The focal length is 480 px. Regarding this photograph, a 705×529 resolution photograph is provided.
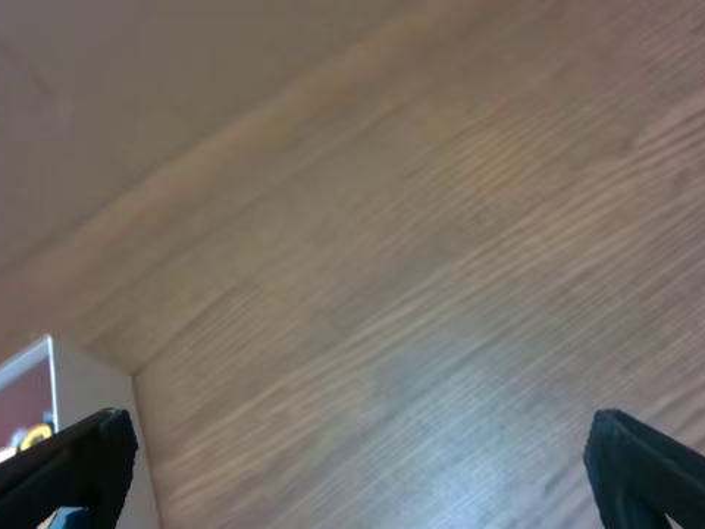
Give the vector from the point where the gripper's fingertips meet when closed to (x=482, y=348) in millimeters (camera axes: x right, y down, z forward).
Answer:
(93, 26, 245)

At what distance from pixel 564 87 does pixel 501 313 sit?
24.0 cm

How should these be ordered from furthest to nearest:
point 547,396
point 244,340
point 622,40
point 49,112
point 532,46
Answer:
point 49,112
point 532,46
point 622,40
point 244,340
point 547,396

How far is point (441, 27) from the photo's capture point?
1.836 ft

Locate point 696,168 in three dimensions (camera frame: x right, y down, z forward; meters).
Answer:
(0.259, -0.072, 0.355)

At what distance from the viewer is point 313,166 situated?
0.508m

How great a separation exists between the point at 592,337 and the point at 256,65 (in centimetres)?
48.6

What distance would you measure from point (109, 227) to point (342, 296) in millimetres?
348

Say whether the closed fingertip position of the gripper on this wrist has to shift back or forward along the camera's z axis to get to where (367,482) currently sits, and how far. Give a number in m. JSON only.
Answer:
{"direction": "forward", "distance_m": 0.225}

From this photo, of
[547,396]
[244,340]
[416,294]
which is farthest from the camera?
[244,340]

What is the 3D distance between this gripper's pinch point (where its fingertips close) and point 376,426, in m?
0.256

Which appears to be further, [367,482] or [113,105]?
[113,105]

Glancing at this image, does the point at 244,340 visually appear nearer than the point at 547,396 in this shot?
No

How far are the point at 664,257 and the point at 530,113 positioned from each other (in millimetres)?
183

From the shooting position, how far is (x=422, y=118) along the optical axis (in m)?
0.489

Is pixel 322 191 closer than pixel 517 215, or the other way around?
pixel 517 215

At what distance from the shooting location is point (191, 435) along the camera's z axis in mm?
387

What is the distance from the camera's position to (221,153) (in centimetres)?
58.3

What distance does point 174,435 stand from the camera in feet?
1.289

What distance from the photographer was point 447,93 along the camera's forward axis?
49.5cm

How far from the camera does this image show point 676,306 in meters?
0.310

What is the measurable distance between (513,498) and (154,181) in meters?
0.530

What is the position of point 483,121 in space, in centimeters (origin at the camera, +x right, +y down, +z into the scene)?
(12.6, -13.8, 45.6)

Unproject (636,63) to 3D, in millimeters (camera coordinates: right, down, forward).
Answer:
(257, -182, 427)

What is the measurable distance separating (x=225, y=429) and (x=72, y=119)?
0.397 meters

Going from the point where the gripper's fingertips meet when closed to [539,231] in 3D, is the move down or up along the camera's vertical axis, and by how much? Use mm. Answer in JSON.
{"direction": "up", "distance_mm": 60}

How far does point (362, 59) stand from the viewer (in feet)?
1.912
